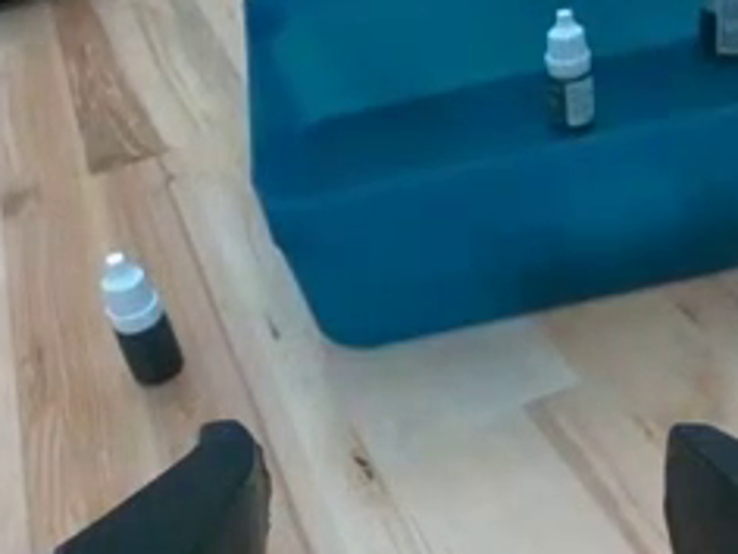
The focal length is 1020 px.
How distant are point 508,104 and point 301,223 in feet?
0.605

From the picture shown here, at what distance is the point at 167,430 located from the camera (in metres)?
0.336

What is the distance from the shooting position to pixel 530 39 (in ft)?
1.504

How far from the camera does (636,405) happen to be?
1.009 feet

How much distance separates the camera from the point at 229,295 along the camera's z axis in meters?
0.388

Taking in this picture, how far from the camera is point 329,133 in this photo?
46.5 centimetres

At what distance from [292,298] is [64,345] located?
0.290ft

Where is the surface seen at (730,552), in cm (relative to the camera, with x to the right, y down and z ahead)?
(3.2, 2.5, 9.0)

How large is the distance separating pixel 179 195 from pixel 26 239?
70mm

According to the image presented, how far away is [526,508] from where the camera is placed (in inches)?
11.20

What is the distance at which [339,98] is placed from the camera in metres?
0.467

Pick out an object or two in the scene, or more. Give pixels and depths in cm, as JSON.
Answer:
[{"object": "blue tray", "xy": [401, 189], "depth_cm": 30.1}]

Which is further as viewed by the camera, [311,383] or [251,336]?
[251,336]

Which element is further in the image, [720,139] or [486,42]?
[486,42]

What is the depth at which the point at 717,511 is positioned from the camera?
0.092 metres

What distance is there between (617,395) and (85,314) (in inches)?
8.11

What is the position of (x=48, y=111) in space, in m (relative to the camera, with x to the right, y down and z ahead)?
(-0.175, -0.090, 0.553)

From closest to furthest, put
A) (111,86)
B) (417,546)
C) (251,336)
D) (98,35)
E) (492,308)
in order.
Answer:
1. (417,546)
2. (492,308)
3. (251,336)
4. (111,86)
5. (98,35)
